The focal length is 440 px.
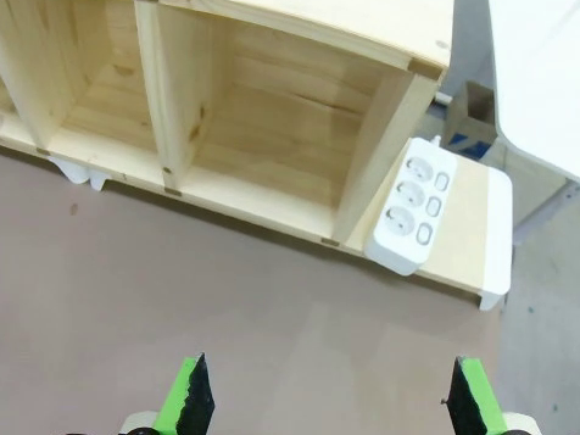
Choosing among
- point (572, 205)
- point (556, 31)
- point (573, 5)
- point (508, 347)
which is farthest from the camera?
point (572, 205)

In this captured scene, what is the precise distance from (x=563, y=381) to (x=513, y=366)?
10.58 inches

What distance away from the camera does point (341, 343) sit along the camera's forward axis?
1.669ft

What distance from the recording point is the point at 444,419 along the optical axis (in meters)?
0.48

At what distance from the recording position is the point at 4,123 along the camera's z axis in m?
0.51

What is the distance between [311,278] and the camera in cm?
54.2

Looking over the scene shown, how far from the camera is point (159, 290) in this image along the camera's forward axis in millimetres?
508

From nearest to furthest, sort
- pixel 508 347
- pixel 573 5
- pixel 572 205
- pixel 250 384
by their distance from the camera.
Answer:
pixel 250 384 → pixel 573 5 → pixel 508 347 → pixel 572 205

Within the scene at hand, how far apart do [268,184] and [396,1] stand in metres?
0.28

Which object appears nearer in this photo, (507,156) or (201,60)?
(201,60)

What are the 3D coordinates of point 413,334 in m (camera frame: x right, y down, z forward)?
(0.155, 0.146, 0.526)

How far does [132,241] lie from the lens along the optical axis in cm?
53.1

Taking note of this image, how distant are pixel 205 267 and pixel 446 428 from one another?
0.36 m

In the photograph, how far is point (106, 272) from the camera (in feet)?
1.67

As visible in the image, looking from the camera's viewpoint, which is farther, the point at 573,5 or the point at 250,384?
the point at 573,5

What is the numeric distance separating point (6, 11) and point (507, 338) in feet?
5.72

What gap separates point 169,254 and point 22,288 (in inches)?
7.83

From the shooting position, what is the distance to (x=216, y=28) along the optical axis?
1.447 feet

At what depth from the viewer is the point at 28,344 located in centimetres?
45.1

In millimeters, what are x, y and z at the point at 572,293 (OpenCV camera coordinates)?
(1242, 318, 1655)

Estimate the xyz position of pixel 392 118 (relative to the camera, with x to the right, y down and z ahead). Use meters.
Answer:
(0.074, -0.072, 0.309)

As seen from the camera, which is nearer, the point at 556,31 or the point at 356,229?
the point at 356,229

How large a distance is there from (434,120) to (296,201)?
1.75 meters
